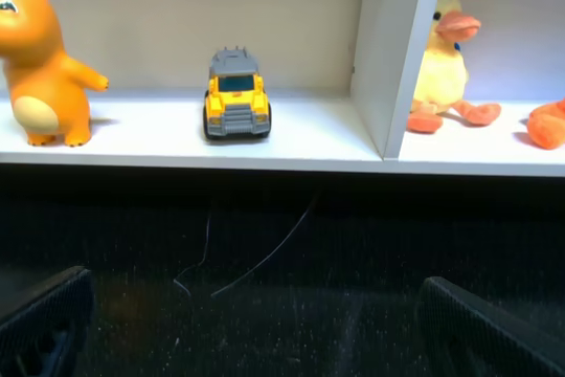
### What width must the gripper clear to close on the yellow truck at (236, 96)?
5.5 cm

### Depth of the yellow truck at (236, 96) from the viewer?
30.0 cm

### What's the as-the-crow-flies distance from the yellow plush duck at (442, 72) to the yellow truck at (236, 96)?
20.1 cm

